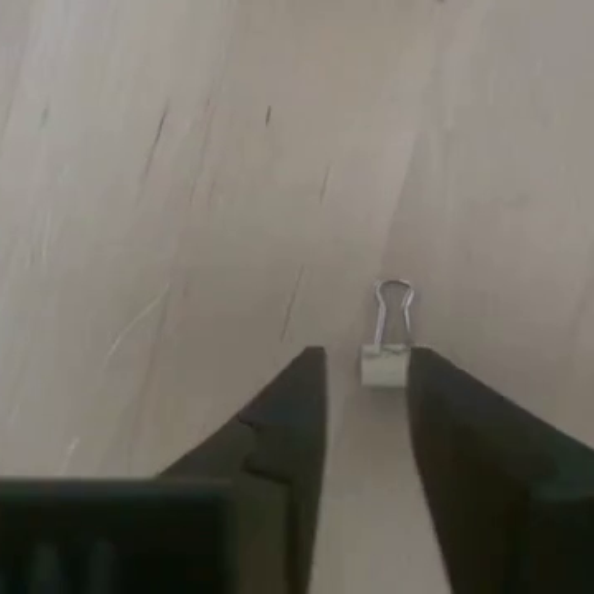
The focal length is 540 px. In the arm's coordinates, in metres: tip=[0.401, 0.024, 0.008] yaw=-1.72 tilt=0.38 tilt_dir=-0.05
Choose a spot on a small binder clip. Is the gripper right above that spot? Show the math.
Small binder clip: at (385, 345)
Where the gripper would land: (363, 376)
Offset right in the picture ≈ 0.005 m
Offset up in the picture ≈ 0.007 m
Picture right, in the arm's axes = (cos(yaw), sin(yaw)) = (cos(-1.72), sin(-1.72)) = (-0.149, -0.989)
Picture up, in the arm's axes = (-sin(yaw), cos(yaw)) = (0.989, -0.149)
Move = offset right * picture right + offset up * picture up = 0.005 * (-0.149, -0.989) + 0.007 * (0.989, -0.149) = (0.006, -0.006) m
Target = tip + move = (0.401, 0.024) + (0.006, -0.006) = (0.407, 0.018) m
Length of the move = sqrt(0.006^2 + (-0.006)^2) = 0.008 m
Lined up (within 0.02 m)? 0.008 < 0.02, so yes
